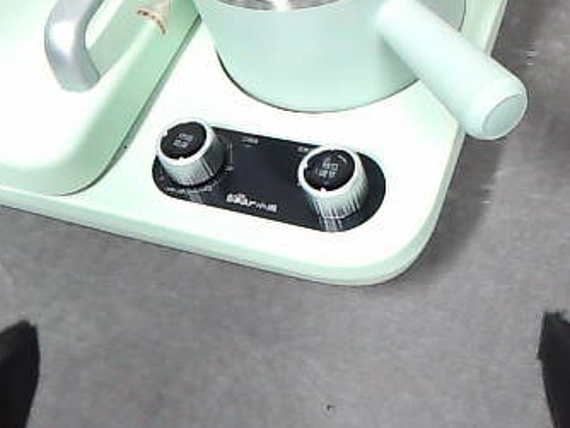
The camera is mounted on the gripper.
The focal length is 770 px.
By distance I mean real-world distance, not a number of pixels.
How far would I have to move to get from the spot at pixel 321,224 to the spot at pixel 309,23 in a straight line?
4.0 in
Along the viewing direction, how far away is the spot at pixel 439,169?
15.4 in
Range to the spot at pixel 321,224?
15.3 in
